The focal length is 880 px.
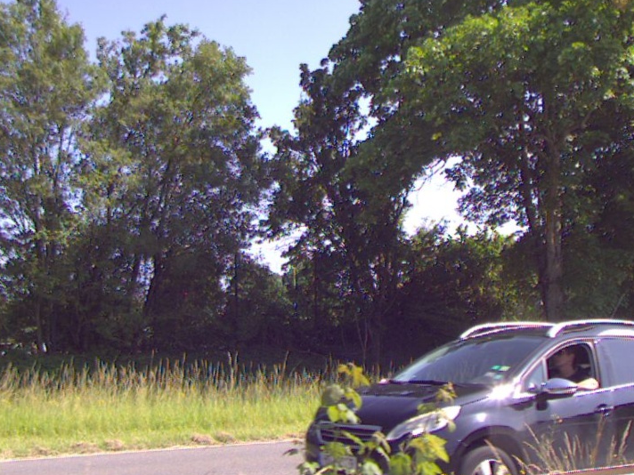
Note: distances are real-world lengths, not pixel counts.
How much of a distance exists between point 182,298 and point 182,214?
3.67 m

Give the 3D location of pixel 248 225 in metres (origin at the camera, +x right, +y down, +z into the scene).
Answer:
(-2.56, -0.42, 32.71)

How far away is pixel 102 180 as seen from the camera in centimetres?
2472

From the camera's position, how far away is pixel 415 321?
34.9 m

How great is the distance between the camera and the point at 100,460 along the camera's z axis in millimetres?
10872

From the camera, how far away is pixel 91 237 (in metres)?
25.8

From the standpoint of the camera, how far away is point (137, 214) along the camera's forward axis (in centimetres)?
3060

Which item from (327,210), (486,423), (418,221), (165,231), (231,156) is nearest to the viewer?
(486,423)

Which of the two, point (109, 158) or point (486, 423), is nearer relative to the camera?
point (486, 423)

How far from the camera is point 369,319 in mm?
34606

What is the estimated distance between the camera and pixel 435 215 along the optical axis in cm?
3862

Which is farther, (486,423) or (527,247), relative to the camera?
(527,247)

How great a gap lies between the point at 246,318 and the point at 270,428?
16.6 metres

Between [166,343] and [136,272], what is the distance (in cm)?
283

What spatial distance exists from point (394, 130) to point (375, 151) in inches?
98.6

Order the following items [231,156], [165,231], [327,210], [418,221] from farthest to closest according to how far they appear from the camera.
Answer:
[418,221] → [327,210] → [231,156] → [165,231]

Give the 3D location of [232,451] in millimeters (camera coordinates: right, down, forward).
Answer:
(-1156, 2801, 11684)

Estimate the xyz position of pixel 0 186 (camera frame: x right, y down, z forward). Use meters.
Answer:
(-9.84, -1.52, 26.92)

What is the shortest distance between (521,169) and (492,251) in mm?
8788

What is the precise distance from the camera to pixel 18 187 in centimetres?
2698

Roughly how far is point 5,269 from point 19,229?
1.34 meters

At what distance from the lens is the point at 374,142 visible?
2608 centimetres

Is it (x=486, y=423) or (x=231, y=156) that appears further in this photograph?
(x=231, y=156)
